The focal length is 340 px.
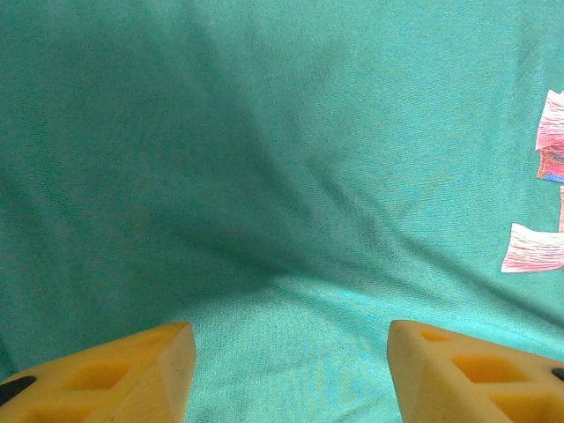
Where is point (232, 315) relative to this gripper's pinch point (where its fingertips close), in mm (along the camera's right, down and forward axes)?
(-19, 0, 19)

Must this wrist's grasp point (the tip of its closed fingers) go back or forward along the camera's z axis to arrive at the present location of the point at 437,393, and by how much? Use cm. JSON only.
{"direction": "back", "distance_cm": 2.8}

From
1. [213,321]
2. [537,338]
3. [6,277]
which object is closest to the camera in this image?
[6,277]

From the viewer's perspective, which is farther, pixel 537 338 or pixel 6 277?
pixel 537 338

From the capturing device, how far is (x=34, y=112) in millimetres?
87

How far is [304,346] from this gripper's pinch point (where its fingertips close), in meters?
0.033

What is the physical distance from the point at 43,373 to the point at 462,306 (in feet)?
0.485

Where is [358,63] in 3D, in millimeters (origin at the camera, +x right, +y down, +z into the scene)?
(25, -50, 116)

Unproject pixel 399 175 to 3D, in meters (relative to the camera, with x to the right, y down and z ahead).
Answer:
(0.043, -0.013, 0.128)

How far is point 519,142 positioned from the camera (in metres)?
0.146

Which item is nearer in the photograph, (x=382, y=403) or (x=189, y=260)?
(x=189, y=260)

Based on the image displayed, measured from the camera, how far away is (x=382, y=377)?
0.450ft

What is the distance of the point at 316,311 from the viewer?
0.403 ft

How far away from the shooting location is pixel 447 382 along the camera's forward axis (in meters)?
0.061

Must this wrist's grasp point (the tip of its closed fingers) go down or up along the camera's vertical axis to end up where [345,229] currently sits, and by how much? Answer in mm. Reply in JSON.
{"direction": "up", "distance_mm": 28}

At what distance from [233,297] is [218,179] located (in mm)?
38

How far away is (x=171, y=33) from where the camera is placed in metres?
0.096

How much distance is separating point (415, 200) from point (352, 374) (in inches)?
2.81

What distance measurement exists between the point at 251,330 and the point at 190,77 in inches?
3.23

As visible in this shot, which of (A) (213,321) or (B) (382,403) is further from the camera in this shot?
(B) (382,403)

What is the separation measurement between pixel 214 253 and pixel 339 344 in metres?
0.060

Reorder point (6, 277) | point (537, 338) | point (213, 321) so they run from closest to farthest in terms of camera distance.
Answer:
point (6, 277) < point (213, 321) < point (537, 338)

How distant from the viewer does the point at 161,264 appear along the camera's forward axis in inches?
4.04

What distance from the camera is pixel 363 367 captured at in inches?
5.25

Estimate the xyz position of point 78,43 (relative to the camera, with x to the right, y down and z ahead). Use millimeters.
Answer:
(-54, -44, 89)

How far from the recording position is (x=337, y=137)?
0.117 meters
